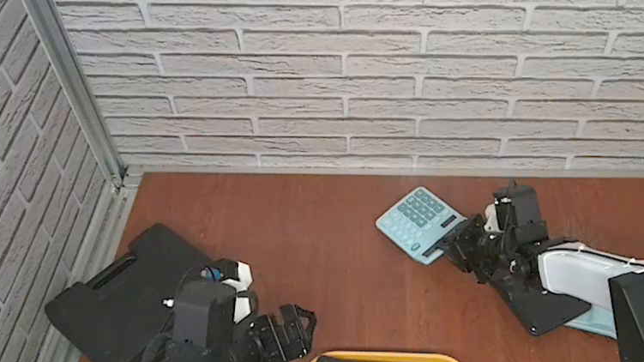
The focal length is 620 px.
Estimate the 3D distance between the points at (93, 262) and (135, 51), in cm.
38.6
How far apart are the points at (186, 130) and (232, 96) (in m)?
0.131
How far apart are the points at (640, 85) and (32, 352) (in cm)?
112.8
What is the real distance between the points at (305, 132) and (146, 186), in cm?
33.2
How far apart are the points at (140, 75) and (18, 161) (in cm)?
26.4
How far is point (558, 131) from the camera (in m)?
1.198
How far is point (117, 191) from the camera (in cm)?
125.1
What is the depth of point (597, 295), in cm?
71.1
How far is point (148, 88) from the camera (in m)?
1.119
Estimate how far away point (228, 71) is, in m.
1.094
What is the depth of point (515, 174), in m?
1.255
